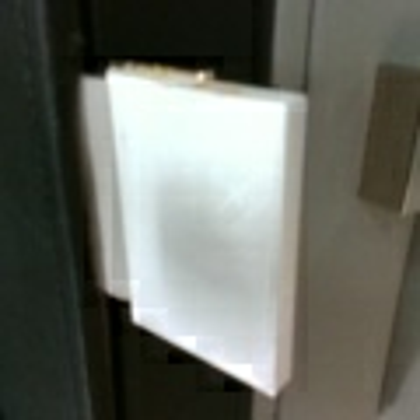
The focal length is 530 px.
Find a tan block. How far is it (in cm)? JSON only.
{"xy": [393, 141], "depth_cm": 13.1}
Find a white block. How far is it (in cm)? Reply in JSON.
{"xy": [204, 229], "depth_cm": 7.5}
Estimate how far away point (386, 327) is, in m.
0.187
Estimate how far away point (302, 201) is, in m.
0.132
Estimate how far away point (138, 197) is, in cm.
8.2
